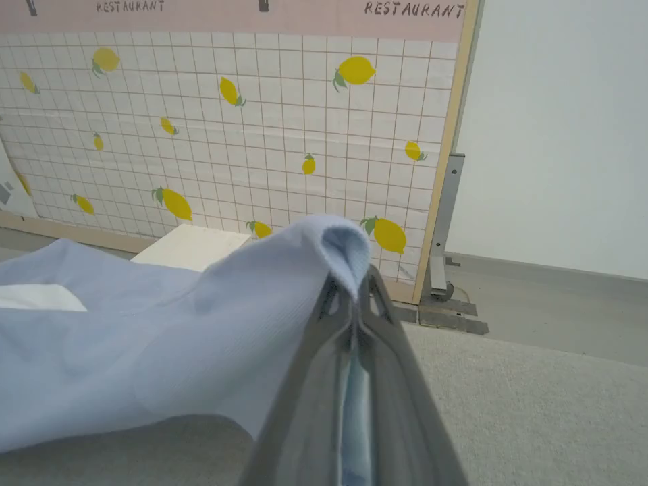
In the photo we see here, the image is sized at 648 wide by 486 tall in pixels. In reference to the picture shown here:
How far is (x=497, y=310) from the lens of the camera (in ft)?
2.814

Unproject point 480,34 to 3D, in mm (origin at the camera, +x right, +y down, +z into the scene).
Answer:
(331, -442, 681)

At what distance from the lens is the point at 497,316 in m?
0.845

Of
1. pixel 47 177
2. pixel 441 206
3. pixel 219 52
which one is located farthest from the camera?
pixel 47 177

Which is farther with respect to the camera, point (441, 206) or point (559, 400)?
point (441, 206)

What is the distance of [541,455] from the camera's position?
219 millimetres

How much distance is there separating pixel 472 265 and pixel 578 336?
0.306m

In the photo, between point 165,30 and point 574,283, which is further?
point 574,283

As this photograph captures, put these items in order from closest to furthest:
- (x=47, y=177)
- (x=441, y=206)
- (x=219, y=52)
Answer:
(x=219, y=52) < (x=441, y=206) < (x=47, y=177)

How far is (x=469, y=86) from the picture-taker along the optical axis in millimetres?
731

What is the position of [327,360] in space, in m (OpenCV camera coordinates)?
(0.001, 0.024, 0.070)

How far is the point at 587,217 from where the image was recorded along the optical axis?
790 mm

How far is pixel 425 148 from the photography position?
684 millimetres

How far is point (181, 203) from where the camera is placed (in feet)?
3.066

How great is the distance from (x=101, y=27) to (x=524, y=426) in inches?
40.24

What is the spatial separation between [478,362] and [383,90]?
0.543 metres

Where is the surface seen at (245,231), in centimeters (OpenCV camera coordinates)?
(-21.0, -3.0, 92.2)

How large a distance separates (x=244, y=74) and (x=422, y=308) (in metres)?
0.701

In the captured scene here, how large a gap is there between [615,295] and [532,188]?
1.349 ft

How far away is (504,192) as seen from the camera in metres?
0.820

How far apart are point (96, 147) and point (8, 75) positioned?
28.3cm

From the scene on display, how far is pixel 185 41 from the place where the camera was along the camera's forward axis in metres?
0.711

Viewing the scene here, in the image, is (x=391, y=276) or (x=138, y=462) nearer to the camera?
(x=138, y=462)
